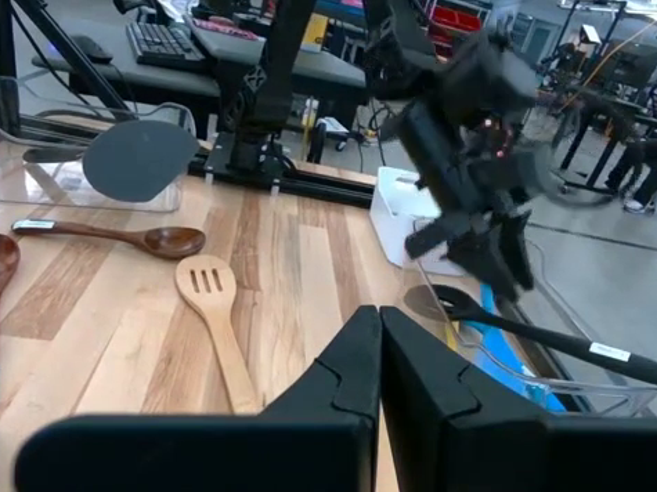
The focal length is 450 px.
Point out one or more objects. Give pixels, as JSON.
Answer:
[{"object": "clear tub", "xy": [544, 371]}]

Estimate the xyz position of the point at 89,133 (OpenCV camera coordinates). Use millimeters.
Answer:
(-385, -181, 729)

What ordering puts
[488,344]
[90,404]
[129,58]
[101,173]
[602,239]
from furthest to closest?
[602,239]
[129,58]
[101,173]
[488,344]
[90,404]

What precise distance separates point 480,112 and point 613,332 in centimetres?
257.9

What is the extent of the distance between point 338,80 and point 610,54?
4.564m

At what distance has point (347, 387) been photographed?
0.213ft

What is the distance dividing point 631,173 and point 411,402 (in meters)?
5.330

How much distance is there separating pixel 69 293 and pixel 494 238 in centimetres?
40.0

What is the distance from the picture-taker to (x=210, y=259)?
530 millimetres

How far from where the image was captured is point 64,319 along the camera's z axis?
0.404m

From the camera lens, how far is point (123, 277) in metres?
0.476

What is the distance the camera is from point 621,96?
4.433m

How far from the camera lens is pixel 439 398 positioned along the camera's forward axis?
0.062m

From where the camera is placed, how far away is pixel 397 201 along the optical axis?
685mm

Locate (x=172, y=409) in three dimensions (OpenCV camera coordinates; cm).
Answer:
(-12.2, 12.8, 35.2)

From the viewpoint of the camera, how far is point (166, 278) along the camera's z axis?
0.491m

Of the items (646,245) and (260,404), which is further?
(646,245)

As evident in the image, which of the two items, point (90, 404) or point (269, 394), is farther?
point (269, 394)
